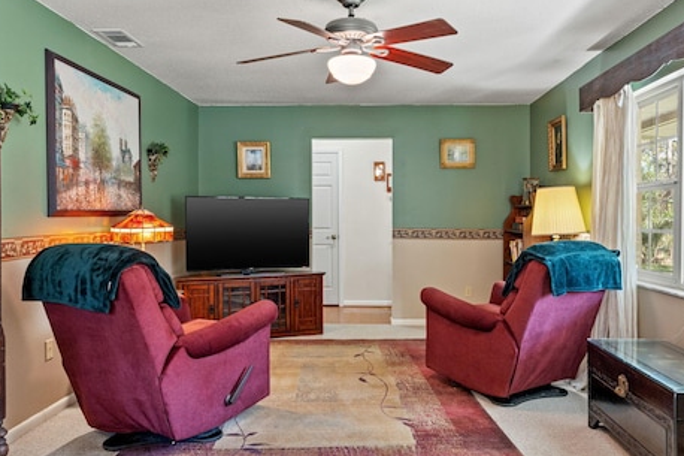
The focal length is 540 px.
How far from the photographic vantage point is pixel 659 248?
3.37m

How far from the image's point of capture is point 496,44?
12.3 feet

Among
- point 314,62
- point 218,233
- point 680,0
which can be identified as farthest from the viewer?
point 218,233

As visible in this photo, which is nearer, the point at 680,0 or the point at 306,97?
the point at 680,0

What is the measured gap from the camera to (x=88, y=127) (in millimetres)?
3650

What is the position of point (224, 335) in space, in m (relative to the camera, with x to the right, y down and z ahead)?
(-0.58, 0.53, 2.70)

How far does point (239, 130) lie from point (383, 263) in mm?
2603

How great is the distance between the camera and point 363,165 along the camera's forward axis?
715 centimetres

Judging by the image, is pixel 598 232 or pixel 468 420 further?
pixel 598 232

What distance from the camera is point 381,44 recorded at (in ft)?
9.68

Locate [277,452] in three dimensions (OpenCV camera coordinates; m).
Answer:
(-0.32, 1.10, 2.66)

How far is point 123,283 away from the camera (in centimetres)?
235

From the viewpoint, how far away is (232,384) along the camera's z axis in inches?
114

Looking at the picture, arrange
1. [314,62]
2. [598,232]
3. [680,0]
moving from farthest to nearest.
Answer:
[314,62] → [598,232] → [680,0]

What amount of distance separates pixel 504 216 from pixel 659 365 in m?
3.55

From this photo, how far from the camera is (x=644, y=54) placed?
3.05 metres

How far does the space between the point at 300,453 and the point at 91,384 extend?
1060 millimetres

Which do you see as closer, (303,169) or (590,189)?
(590,189)

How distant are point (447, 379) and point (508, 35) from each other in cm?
237

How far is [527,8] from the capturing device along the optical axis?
3.09m

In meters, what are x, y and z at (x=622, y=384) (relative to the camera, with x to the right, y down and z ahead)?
(1.33, 0.74, 2.52)

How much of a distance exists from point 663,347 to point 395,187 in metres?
3.50

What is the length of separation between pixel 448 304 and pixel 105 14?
2.73 meters
